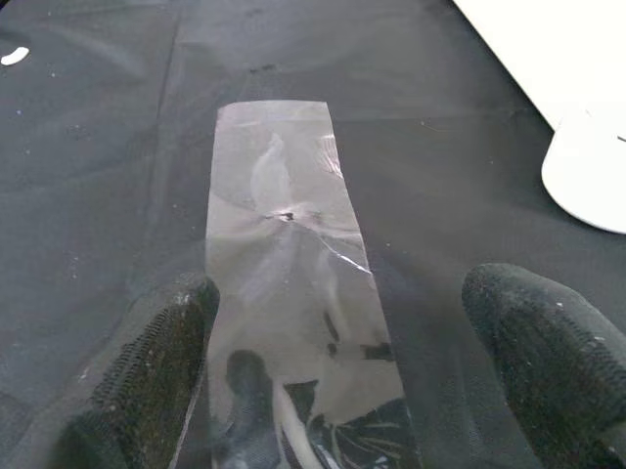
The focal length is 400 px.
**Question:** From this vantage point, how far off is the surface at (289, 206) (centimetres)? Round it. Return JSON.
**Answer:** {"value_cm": 16}

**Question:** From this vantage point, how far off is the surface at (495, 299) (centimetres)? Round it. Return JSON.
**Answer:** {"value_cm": 8}

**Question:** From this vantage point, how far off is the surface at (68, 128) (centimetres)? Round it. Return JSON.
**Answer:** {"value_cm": 22}

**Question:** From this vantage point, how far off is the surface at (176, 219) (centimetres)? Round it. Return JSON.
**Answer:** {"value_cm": 17}

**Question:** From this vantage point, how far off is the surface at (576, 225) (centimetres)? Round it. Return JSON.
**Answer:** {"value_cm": 16}

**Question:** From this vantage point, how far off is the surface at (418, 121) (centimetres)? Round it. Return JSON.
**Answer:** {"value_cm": 21}

